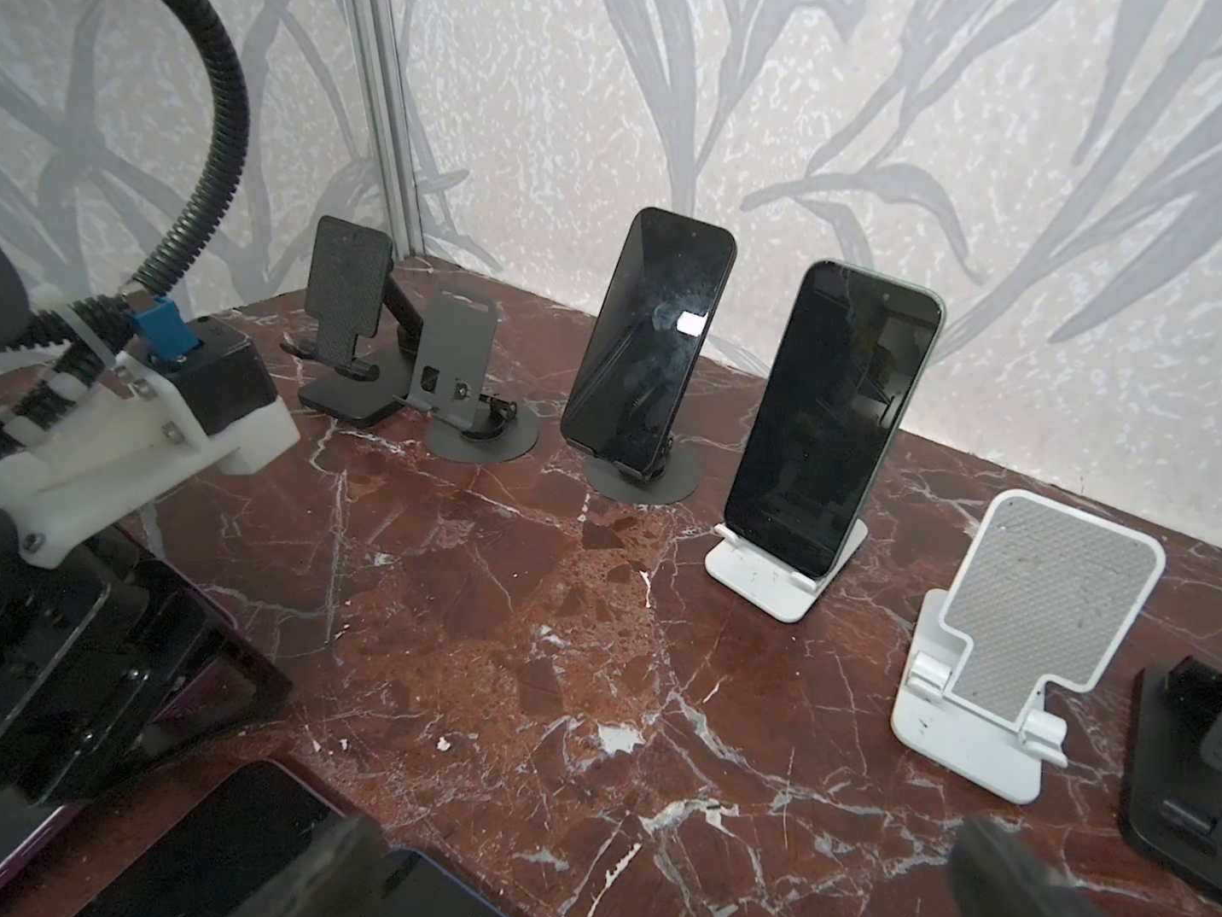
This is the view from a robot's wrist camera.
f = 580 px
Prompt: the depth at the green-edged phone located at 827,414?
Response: Measured from the camera, the green-edged phone located at 827,414 is 29.7 cm away.

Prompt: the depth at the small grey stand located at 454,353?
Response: Measured from the camera, the small grey stand located at 454,353 is 38.5 cm away.

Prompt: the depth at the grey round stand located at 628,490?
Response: Measured from the camera, the grey round stand located at 628,490 is 40.3 cm away.

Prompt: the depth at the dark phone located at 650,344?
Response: Measured from the camera, the dark phone located at 650,344 is 36.0 cm away.

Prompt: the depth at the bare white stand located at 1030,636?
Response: Measured from the camera, the bare white stand located at 1030,636 is 25.5 cm away.

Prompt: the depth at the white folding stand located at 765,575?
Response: Measured from the camera, the white folding stand located at 765,575 is 34.0 cm away.

